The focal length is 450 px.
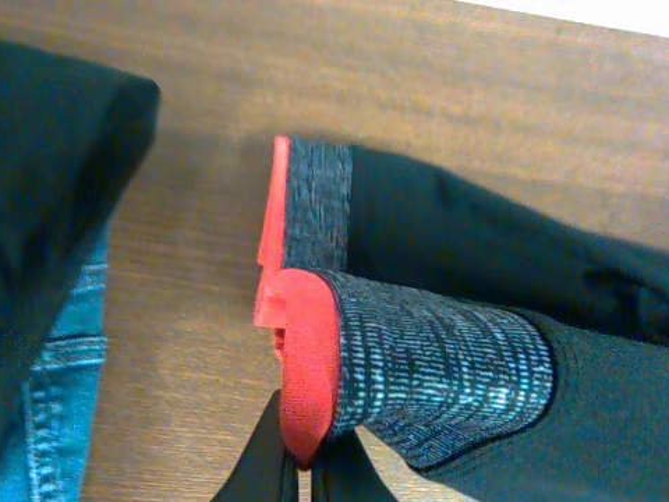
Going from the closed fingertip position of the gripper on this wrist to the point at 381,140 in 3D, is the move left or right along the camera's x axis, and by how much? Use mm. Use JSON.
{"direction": "right", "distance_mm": 37}

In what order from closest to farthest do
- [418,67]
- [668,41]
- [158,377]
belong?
1. [158,377]
2. [418,67]
3. [668,41]

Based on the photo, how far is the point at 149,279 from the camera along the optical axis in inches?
9.91

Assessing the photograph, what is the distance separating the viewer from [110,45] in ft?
0.957

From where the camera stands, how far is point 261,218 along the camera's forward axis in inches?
10.77

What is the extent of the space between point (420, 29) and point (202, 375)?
28.5cm

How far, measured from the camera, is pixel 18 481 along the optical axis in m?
0.186

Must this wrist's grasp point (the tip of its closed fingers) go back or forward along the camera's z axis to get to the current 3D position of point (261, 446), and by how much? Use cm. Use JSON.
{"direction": "back", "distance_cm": 2.7}

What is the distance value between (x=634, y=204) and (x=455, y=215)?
146mm

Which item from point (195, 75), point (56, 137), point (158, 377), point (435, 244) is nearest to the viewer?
point (56, 137)

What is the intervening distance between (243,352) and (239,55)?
199 mm

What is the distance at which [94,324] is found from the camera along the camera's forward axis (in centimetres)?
22.6

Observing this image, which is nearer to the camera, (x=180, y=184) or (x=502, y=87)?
(x=180, y=184)

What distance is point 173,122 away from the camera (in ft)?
0.928

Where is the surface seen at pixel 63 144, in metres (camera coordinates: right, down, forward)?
(-0.120, -0.047, 0.193)

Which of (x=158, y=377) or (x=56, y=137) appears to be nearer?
(x=56, y=137)

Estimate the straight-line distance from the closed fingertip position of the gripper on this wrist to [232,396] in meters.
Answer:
0.161

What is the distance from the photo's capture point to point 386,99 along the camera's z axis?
0.315m

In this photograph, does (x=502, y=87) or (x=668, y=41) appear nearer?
(x=502, y=87)

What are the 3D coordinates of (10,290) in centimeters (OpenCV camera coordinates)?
(-13.4, 1.6, 17.8)

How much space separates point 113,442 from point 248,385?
0.074m

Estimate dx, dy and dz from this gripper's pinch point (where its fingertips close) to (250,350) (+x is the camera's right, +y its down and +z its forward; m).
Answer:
(-0.041, 0.022, 0.155)

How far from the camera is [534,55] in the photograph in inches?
13.76

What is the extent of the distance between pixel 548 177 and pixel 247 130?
207 mm

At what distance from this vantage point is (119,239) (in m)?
0.255

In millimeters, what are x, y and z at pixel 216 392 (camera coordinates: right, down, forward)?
(-64, 76, 241)

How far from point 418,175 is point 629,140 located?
178 mm
